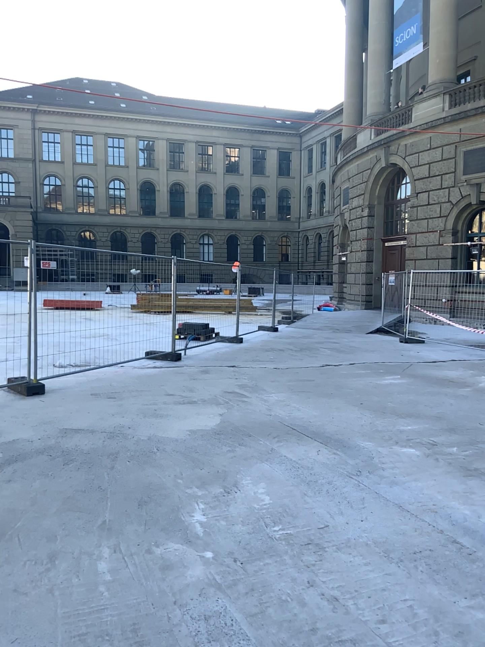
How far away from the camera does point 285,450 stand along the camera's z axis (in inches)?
192

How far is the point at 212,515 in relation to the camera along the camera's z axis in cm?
354

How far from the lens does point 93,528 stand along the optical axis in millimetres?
3309

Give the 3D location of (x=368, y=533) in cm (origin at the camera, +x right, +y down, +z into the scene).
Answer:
(79, 135, 335)

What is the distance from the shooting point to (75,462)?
172 inches

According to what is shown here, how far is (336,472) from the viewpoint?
437cm

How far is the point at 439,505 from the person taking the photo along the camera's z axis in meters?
3.79

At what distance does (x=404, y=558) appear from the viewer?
3.06m

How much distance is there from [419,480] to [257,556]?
1.78m

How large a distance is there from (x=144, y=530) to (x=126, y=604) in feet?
2.40

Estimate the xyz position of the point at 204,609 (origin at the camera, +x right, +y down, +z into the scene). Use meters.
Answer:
(-0.17, 1.39, 2.55)

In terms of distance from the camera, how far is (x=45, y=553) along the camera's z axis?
300 centimetres

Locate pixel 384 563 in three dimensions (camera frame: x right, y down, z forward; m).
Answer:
(0.80, 1.38, 3.00)

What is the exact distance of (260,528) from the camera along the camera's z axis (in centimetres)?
338
